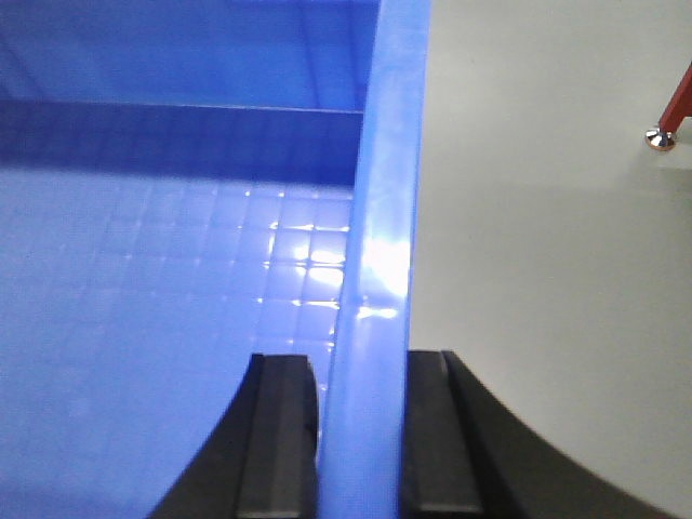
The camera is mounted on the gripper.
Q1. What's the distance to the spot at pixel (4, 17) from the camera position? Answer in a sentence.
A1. The spot at pixel (4, 17) lies at roughly 27.5 centimeters from the camera.

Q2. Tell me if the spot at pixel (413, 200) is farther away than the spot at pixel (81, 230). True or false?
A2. false

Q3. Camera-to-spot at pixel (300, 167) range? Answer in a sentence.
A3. The range from the camera to the spot at pixel (300, 167) is 33.0 centimeters.

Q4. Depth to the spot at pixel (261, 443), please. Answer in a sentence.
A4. From the look of it, the spot at pixel (261, 443) is 8.4 centimeters from the camera.

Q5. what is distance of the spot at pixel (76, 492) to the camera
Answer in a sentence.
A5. From the viewpoint of this photo, the spot at pixel (76, 492) is 26.2 centimeters away.

